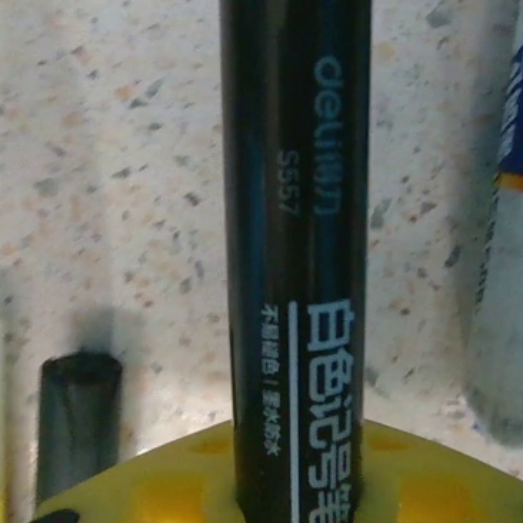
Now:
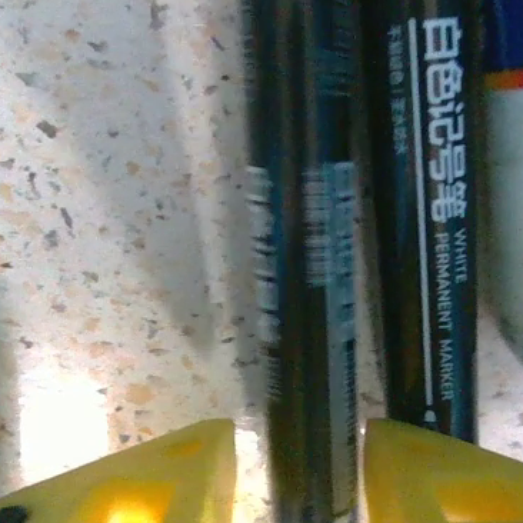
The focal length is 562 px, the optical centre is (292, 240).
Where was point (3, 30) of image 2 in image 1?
[168, 124]
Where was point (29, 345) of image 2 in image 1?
[158, 370]
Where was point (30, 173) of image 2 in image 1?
[175, 232]
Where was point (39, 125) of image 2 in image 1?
[186, 195]
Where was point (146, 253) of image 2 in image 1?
hidden
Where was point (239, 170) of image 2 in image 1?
hidden
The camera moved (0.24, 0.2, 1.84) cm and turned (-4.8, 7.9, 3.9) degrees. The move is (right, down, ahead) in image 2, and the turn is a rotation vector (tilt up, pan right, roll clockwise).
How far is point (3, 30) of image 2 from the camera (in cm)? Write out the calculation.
Same point in image 1: (168, 124)
Lens distortion: small
With the camera's turn undone = (168, 124) rotated by (4.8, -7.9, -3.9) degrees = (70, 80)
Disparity in x = 70 − 3 = 67 px
Pixels from centre = 70 − 292 = -222 px
Depth = (focal length × move right − pixels from centre × move ahead) / disparity = (562 × 0.24 − (-222) × 1.84) / 67 = (134.88 − (-408.48)) / 67 = 543.36 / 67 = 8.1 cm
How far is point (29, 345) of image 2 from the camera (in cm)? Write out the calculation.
Same point in image 1: (158, 370)
Lens distortion: small
With the camera's turn undone = (158, 370) rotated by (4.8, -7.9, -3.9) degrees = (84, 337)
Disparity in x = 84 − 29 = 55 px
Pixels from centre = 84 − 292 = -208 px
Depth = (focal length × move right − pixels from centre × move ahead) / disparity = (562 × 0.24 − (-208) × 1.84) / 55 = (134.88 − (-382.72)) / 55 = 517.6 / 55 = 9.4 cm
